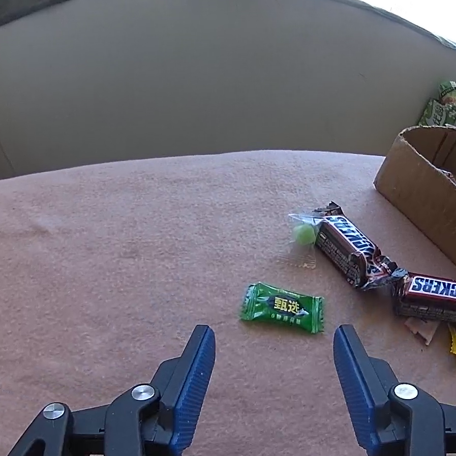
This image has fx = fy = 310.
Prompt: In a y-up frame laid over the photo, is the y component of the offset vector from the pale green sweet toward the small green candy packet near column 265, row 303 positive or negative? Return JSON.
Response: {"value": "negative"}

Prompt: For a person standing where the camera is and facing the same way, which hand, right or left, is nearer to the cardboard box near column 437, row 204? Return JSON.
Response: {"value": "right"}

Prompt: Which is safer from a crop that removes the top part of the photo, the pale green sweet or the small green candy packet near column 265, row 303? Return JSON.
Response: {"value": "the small green candy packet"}

